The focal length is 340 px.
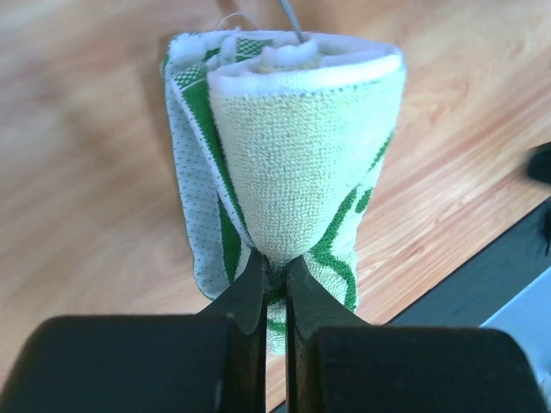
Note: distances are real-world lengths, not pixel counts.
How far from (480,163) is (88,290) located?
0.26 metres

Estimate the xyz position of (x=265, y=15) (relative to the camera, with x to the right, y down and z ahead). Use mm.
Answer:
(-6, -78, 134)

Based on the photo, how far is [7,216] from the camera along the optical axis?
12.4cm

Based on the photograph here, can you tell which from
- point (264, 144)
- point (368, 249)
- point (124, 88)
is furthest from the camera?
point (368, 249)

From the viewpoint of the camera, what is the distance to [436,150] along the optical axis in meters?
0.22

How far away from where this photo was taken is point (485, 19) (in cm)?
18.8

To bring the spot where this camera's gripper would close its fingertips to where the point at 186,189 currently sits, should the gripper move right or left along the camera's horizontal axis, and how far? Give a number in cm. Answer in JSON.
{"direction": "left", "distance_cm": 3.8}

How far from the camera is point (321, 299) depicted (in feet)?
0.29

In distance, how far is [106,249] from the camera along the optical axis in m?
0.15

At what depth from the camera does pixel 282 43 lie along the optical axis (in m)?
0.11

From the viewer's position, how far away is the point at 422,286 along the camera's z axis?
28.7cm

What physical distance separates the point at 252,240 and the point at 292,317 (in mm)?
46

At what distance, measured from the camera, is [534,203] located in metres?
0.31

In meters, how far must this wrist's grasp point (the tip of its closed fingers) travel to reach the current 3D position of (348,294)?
0.04

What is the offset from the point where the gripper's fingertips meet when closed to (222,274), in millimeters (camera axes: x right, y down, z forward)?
(-25, 9, 1)

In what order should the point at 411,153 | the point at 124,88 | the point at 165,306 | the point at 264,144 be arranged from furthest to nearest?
the point at 411,153
the point at 165,306
the point at 124,88
the point at 264,144

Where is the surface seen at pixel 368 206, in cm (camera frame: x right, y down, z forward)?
(5.5, -0.2, 21.1)

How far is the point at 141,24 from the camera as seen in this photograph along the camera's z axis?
11.7cm

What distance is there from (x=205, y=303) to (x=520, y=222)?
0.30 metres

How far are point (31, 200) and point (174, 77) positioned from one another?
0.240ft

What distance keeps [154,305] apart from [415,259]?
193 mm

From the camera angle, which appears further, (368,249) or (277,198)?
(368,249)

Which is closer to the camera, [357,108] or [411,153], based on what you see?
[357,108]

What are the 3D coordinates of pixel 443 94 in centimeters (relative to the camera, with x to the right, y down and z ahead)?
(9.7, -6.8, 19.8)

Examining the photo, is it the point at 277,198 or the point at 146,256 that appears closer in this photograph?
the point at 277,198

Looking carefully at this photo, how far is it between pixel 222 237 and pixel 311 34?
0.09m

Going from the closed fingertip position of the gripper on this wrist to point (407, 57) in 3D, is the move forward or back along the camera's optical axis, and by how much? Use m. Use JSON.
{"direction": "forward", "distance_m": 0.026}
